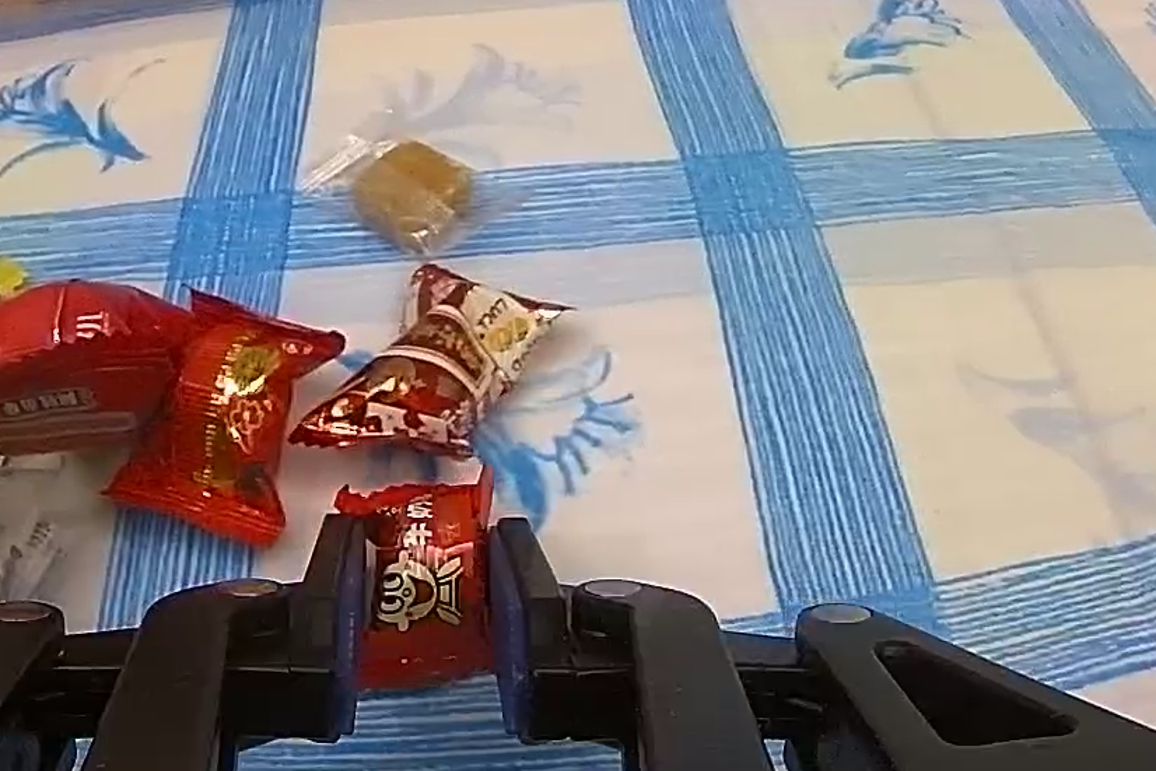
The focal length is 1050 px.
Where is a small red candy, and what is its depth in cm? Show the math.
Location: (423, 584)
Opposite edges: (412, 484), (439, 685)
Apparent span = √((439 - 412)² + (685 - 484)²) = 203 px
Real span ≈ 2.7 cm
Distance = focal length · real span / apparent span = 1050 · 2.7 / 203 = 14.0 cm
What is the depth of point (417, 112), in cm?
25.5
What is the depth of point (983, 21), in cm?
26.0
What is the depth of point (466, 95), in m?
0.257
